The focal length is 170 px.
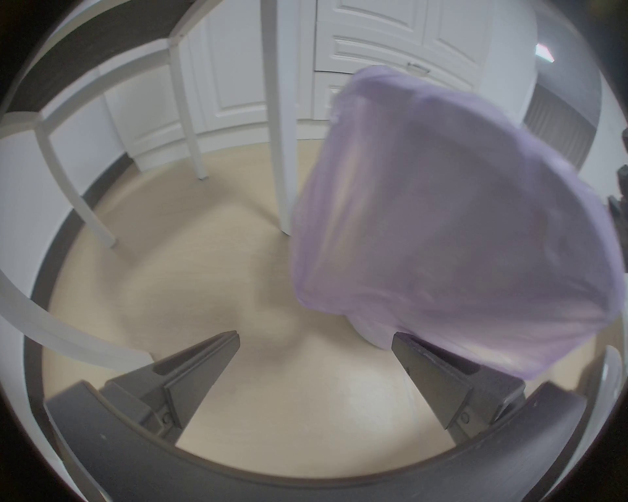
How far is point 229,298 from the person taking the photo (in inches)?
9.22

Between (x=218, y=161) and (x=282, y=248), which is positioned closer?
(x=282, y=248)

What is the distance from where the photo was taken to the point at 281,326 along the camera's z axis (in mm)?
216

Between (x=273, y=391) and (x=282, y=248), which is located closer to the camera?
(x=273, y=391)

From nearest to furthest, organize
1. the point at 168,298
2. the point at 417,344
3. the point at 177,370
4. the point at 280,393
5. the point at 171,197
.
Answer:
the point at 177,370, the point at 417,344, the point at 280,393, the point at 168,298, the point at 171,197

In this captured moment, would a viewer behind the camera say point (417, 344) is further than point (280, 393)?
No

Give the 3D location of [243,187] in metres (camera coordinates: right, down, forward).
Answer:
(-0.183, -0.168, 0.406)

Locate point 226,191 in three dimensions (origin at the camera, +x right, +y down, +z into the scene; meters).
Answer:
(-0.227, -0.158, 0.397)

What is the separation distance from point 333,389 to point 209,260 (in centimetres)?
27.7

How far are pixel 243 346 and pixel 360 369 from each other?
157 mm

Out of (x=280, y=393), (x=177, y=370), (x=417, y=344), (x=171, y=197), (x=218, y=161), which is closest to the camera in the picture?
(x=177, y=370)

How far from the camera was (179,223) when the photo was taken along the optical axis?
1.071ft

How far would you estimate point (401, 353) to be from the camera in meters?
0.08

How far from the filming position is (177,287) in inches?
9.32

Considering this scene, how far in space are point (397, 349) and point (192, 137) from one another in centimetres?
57.2

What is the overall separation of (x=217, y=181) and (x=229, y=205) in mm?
141

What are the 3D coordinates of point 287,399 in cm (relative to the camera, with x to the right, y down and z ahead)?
(-3.2, 17.9, 16.2)

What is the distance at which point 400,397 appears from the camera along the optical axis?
0.16 meters

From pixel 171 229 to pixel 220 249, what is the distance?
0.541 feet

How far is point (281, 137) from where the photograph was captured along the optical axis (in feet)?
0.55

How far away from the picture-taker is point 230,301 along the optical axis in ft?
0.76

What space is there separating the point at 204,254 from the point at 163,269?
9.3cm

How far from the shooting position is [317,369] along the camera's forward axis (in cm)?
18.7
